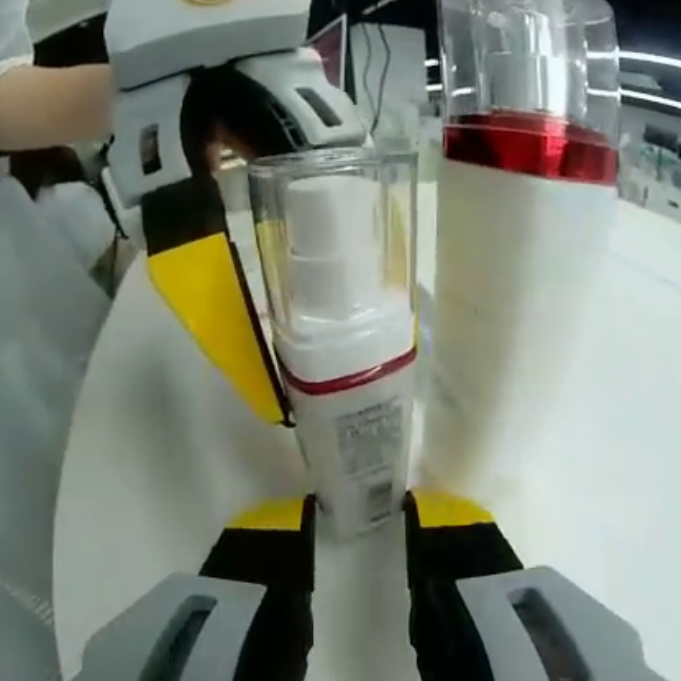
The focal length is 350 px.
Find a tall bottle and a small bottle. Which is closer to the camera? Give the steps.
Tall bottle: at (491, 373), depth ≈ 8.4 cm
Small bottle: at (335, 210), depth ≈ 5.9 cm
Comparison: 5.9 < 8.4
Answer: small bottle
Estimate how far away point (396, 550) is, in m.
0.11
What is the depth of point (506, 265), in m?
0.07
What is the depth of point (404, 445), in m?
0.09
